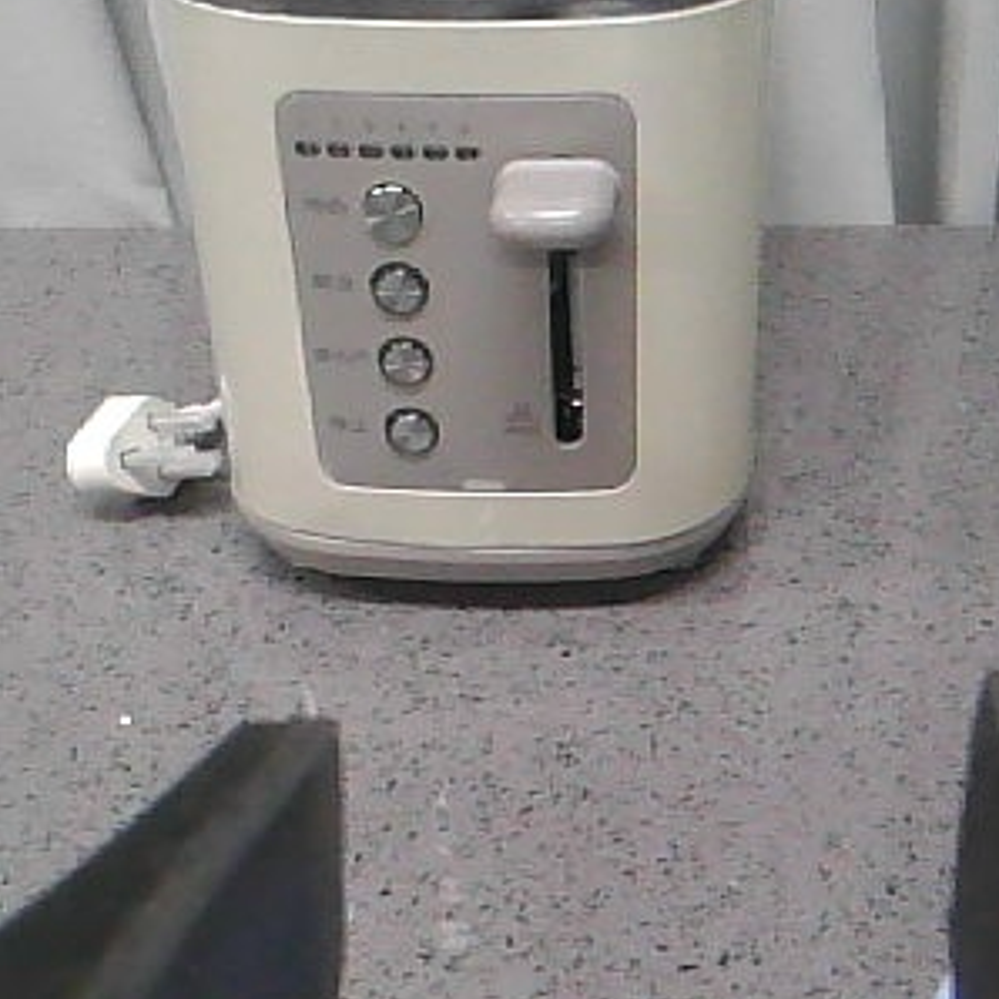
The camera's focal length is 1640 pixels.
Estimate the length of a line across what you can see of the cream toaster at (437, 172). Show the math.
Physical span ≈ 14.1 cm
Endpoints: (186, 172), (762, 172)
Span in pixels = 762 - 186 = 576 px
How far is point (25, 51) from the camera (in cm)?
63.5
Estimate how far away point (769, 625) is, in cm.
45.7
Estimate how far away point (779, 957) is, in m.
0.362
